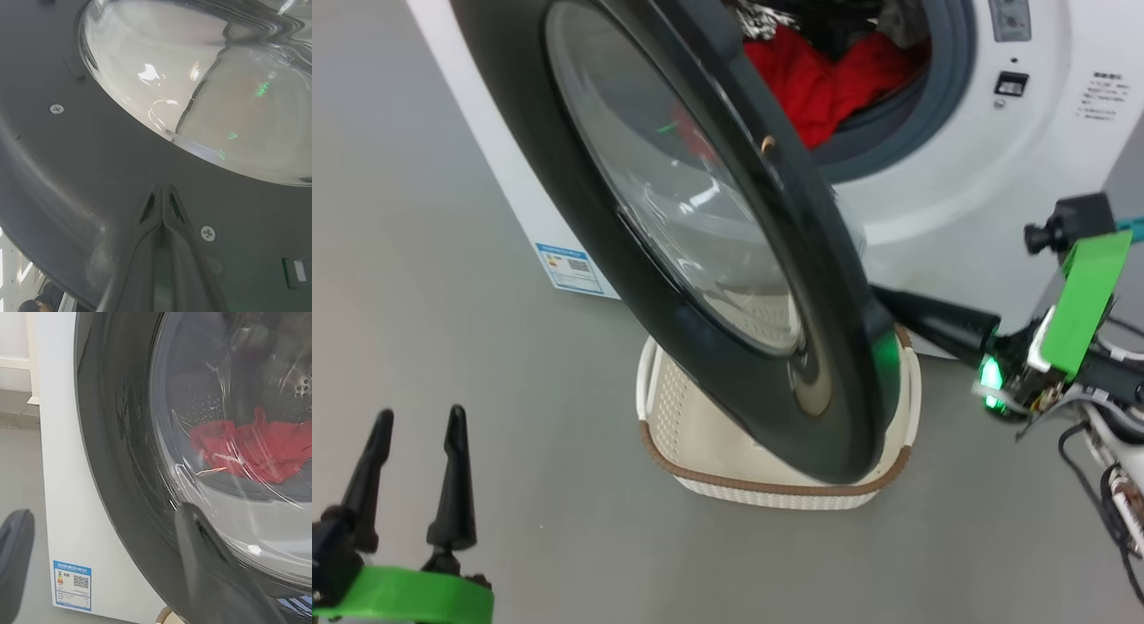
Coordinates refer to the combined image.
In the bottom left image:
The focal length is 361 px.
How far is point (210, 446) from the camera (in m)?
0.45
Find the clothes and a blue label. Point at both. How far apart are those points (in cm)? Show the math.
Clothes: pixel (261, 450), depth ≈ 44.7 cm
Blue label: pixel (74, 586), depth ≈ 56.0 cm
Gap across the image ≈ 32.4 cm
Depth gap = 56.0 - 44.7 = 11.3 cm
Straight-line distance = √(gap across the image² + depth gap²) = √(32.4² + 11.3²) = 34.3 cm
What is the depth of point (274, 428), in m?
0.44
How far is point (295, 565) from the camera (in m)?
0.46
